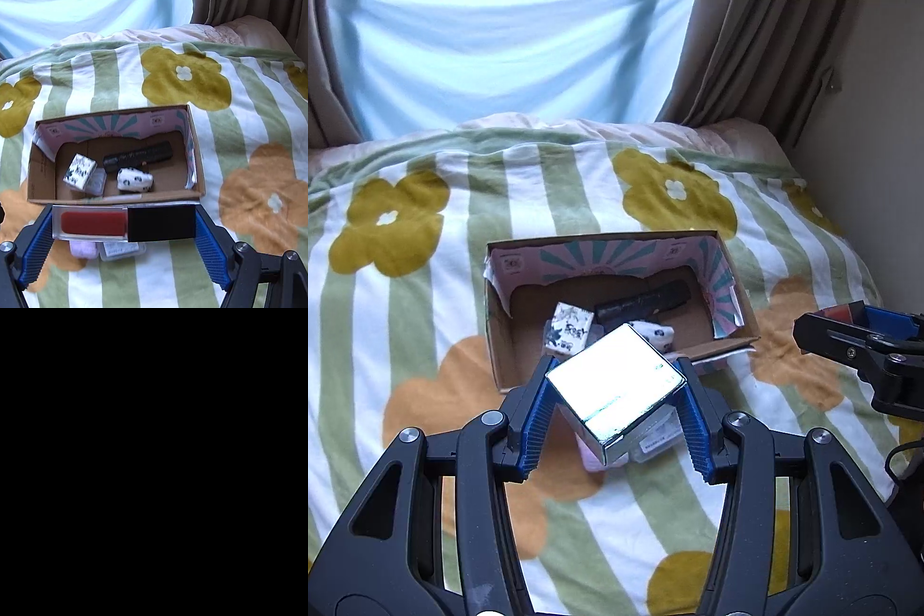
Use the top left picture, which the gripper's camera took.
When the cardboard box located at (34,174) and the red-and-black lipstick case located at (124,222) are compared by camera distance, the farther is the cardboard box.
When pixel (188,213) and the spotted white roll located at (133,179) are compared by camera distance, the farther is the spotted white roll located at (133,179).
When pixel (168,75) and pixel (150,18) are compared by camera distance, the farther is pixel (150,18).
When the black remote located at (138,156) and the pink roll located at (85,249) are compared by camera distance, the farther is the black remote.
